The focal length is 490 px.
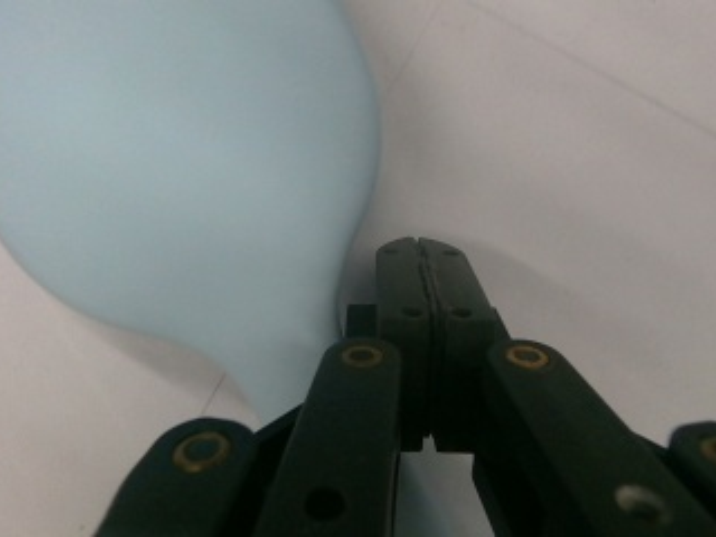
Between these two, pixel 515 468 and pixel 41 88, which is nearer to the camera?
pixel 515 468

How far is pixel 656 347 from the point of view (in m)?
0.114

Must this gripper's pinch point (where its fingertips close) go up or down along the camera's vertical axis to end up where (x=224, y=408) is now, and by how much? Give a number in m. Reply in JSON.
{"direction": "down", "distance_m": 0.022}

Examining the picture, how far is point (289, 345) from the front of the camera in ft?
0.327

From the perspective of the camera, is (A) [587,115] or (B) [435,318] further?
(A) [587,115]

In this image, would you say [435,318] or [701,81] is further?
[701,81]

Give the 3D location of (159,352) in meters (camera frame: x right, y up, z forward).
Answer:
(-0.040, -0.017, 0.100)

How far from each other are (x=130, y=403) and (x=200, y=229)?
4.9 centimetres

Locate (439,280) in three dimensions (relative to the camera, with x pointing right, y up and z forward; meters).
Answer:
(0.015, -0.002, 0.087)

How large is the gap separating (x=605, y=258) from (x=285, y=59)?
87mm

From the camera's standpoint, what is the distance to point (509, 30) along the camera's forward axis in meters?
0.119

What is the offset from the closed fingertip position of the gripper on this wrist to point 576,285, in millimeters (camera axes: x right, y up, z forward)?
(39, 2, 3)

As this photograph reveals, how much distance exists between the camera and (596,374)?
11.4 cm

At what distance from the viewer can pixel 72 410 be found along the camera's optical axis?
118 mm

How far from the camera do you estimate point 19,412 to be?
0.118m

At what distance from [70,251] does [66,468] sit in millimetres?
55

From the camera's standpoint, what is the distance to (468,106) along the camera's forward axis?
118 mm

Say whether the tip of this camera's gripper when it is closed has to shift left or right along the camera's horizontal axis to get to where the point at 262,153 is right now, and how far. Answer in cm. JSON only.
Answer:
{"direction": "left", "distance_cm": 3.3}

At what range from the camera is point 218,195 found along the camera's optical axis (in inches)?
4.00

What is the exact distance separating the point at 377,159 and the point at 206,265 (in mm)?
42

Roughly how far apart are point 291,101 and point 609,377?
0.318ft

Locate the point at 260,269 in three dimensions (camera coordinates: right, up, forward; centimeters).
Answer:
(-2.0, 0.0, 10.1)

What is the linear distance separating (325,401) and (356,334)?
2.3 centimetres

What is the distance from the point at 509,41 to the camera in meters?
0.119

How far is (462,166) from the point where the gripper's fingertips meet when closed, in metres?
0.034
